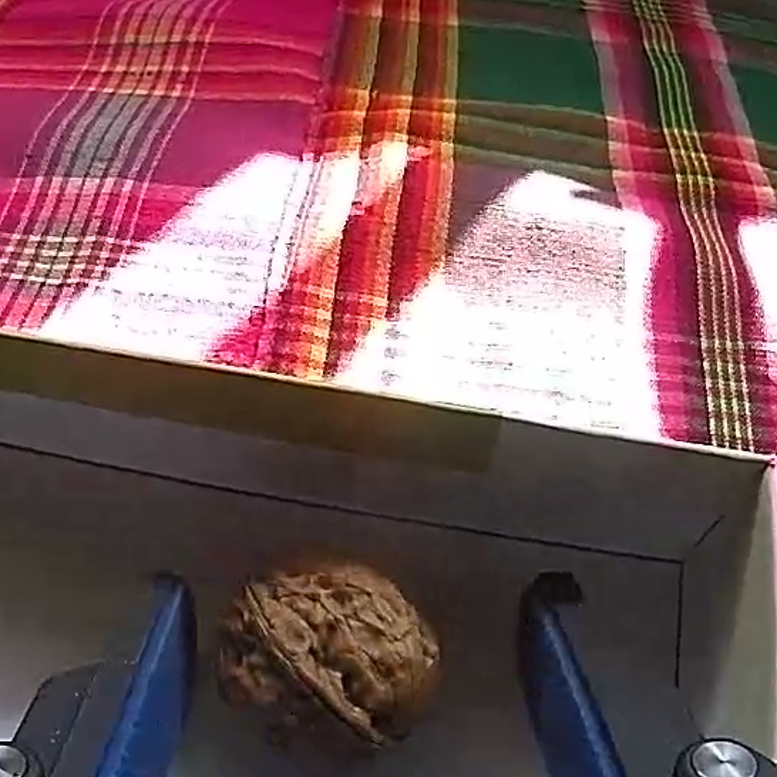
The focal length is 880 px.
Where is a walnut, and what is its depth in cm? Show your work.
Pixel: (319, 645)
Endpoints: (218, 643), (439, 659)
Apparent size = sqrt((439 - 218)^2 + (659 - 643)^2) = 222 px
Real size: about 2.9 cm
Depth = focal length * real size / apparent size = 880 * 2.9 / 222 = 11.5 cm
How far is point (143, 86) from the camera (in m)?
0.20
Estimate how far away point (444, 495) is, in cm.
12.6
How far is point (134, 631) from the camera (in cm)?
10.4
